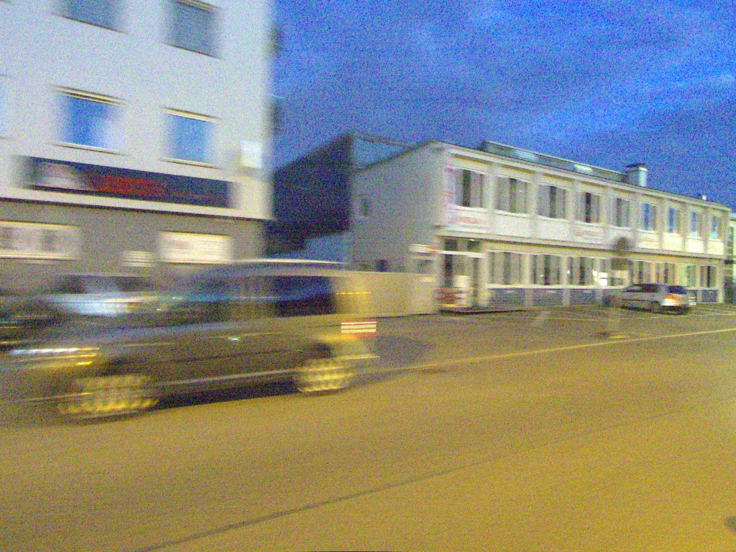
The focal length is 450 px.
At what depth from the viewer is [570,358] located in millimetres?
9778

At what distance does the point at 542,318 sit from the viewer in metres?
17.3

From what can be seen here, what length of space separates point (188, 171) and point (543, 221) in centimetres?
1688

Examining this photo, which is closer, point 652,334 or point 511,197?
point 652,334

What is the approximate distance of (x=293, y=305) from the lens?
6.47 m

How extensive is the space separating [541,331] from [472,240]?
327 inches

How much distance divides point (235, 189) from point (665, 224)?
2760 cm

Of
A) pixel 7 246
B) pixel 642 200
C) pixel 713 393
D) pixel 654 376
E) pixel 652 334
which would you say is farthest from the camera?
pixel 642 200

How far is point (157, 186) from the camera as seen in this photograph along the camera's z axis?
13.0 meters

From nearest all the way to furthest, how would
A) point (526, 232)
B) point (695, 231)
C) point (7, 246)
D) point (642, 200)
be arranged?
1. point (7, 246)
2. point (526, 232)
3. point (642, 200)
4. point (695, 231)

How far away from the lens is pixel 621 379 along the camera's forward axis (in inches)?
298

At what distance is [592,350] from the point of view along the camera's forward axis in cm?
1093

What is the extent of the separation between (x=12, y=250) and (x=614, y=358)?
48.7ft

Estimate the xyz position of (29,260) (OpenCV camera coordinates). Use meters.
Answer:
(-8.89, -0.39, 11.62)

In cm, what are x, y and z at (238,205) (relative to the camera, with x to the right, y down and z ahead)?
(-418, -216, 1442)

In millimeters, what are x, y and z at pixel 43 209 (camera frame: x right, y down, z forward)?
(-8643, -1688, 11804)

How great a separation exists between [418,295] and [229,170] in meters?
8.73

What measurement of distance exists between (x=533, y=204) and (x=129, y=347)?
20.8 m

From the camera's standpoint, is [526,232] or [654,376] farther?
[526,232]

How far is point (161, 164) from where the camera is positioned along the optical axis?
517 inches

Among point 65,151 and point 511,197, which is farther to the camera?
point 511,197

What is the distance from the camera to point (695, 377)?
7.87 m

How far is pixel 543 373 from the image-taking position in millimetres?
8138
